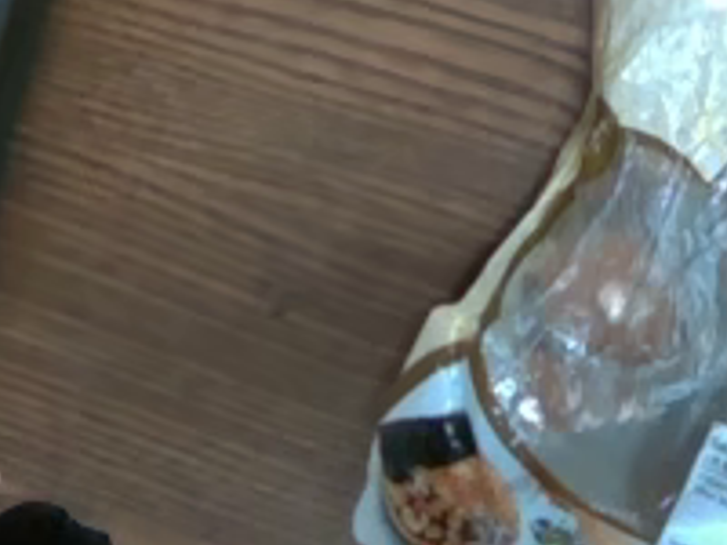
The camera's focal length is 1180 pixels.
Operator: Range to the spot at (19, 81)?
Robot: 348 millimetres
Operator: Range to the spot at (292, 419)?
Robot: 336 millimetres
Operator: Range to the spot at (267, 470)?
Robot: 338 millimetres
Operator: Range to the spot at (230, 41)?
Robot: 337 millimetres
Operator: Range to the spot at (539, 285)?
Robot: 289 millimetres
